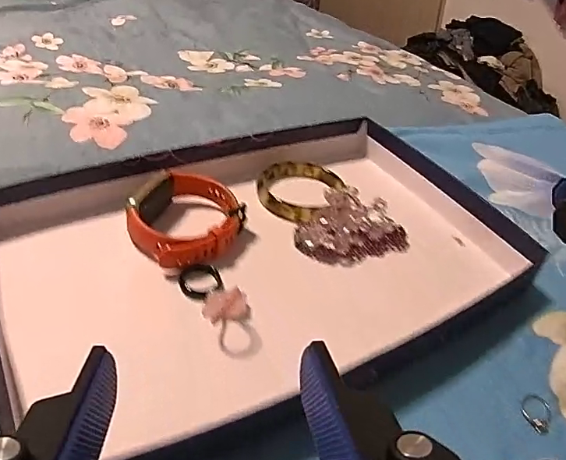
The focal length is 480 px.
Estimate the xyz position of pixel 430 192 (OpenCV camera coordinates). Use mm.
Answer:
(109, -27, 341)

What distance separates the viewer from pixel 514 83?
1.528 metres

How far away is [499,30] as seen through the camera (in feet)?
5.153

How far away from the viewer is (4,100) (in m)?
0.482

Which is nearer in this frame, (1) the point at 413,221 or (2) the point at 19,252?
(2) the point at 19,252

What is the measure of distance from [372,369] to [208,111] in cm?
45.0

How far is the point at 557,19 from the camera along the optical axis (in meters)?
1.422

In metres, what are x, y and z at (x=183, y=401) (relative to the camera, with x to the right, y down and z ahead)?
(-0.041, 0.074, 0.194)

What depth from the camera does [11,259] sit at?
0.242 metres

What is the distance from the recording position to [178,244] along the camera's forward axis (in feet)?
0.817

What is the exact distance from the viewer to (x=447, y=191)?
32.9cm

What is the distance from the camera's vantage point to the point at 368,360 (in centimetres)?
18.8

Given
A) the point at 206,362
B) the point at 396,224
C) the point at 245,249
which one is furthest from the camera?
the point at 396,224

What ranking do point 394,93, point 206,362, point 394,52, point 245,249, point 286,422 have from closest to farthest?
point 286,422 → point 206,362 → point 245,249 → point 394,93 → point 394,52

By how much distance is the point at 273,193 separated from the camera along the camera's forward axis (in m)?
0.329

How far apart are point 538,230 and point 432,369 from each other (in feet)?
0.607

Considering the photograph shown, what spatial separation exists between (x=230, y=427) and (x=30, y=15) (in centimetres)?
112.5

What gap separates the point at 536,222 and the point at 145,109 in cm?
43.5

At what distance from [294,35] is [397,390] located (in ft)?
3.112

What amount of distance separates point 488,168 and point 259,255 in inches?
9.92

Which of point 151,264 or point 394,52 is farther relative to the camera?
point 394,52

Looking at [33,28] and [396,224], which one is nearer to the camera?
[396,224]

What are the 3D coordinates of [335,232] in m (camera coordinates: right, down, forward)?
(0.032, 0.002, 0.288)
